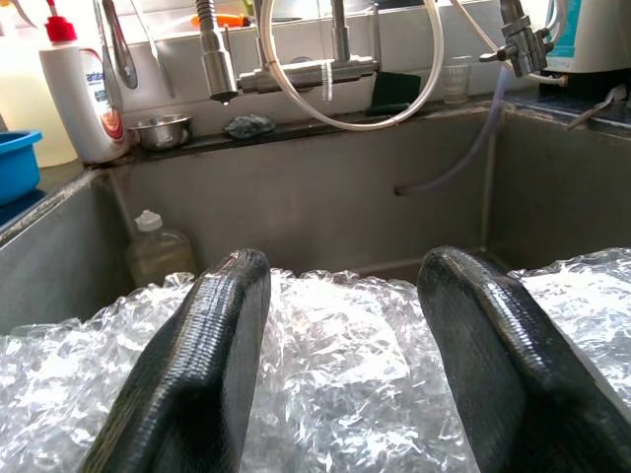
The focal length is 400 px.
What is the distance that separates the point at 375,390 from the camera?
10.1cm

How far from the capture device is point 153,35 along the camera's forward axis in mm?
512

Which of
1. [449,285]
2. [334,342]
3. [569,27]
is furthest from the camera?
[569,27]

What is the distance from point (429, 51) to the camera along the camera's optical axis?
54.9 cm

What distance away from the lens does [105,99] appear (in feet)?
1.588

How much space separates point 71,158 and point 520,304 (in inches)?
22.81

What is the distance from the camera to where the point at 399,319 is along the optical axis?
0.400 feet

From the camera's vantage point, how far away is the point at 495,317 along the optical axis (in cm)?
6.6

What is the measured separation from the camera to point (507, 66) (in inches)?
16.13

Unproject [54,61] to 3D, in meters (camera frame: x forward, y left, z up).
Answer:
(0.437, 0.297, 0.195)

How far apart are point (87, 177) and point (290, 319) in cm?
43.7

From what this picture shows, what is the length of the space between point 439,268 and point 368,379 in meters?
0.036

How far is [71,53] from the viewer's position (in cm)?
44.3

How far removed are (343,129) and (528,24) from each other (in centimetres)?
23.0

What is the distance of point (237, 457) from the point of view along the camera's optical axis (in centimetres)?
6.8

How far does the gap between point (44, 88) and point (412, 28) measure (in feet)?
1.566

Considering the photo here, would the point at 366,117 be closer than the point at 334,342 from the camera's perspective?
No

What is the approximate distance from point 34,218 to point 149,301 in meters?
0.298

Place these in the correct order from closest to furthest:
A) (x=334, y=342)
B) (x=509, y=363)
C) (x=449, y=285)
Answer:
1. (x=509, y=363)
2. (x=449, y=285)
3. (x=334, y=342)

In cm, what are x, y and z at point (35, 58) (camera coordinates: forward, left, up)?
(45.9, 33.3, 20.8)

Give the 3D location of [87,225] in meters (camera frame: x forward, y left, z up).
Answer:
(0.431, 0.256, 0.010)

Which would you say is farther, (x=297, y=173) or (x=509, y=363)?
(x=297, y=173)

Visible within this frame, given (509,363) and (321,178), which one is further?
(321,178)
